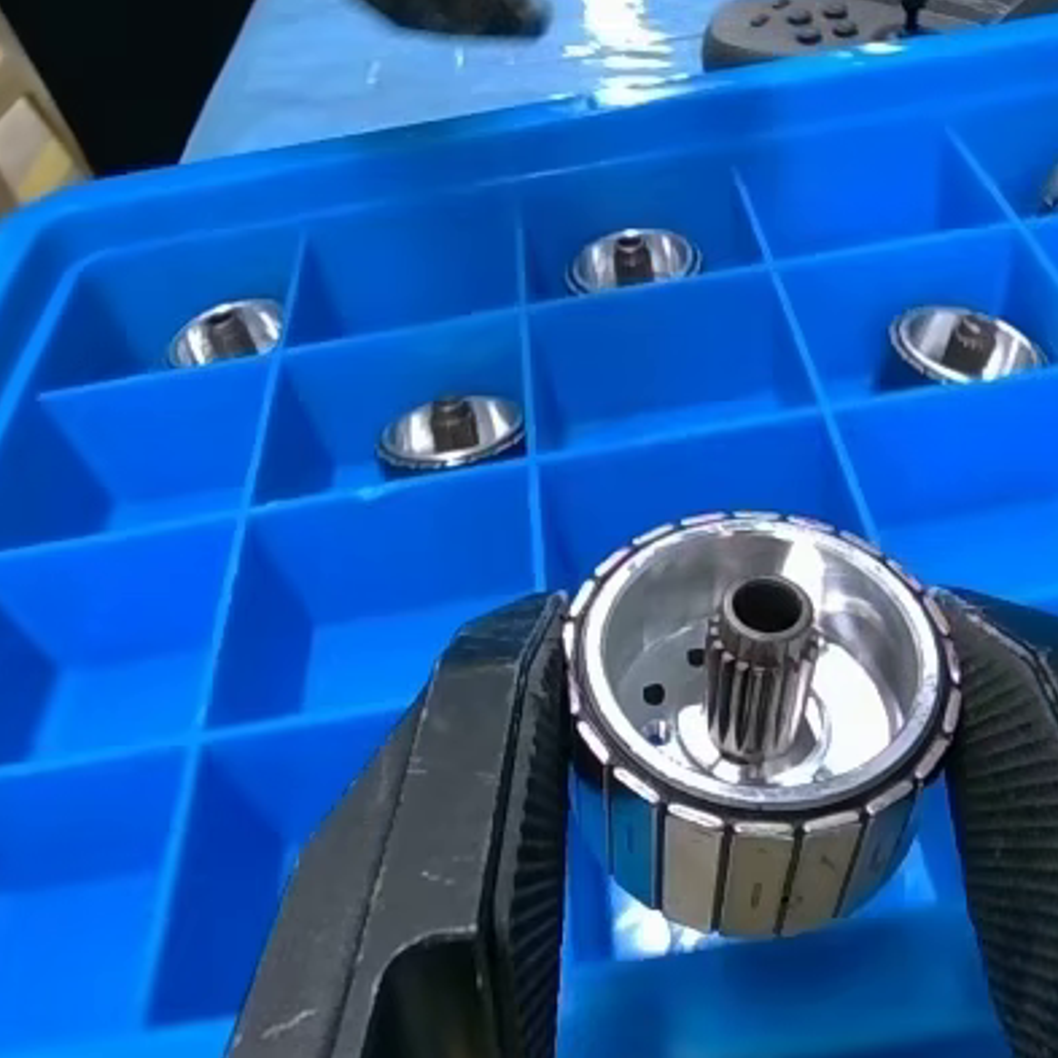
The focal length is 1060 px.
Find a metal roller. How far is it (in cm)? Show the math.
Pixel: (765, 679)
Edges: (761, 515), (761, 935)
Span in pixels = 935 - 515 = 420 px
Actual span ~ 3.6 cm
Distance = focal length * actual span / span in pixels = 1060 * 3.6 / 420 = 9.1 cm
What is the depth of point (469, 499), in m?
0.193
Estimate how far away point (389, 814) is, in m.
0.067
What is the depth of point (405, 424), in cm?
21.5
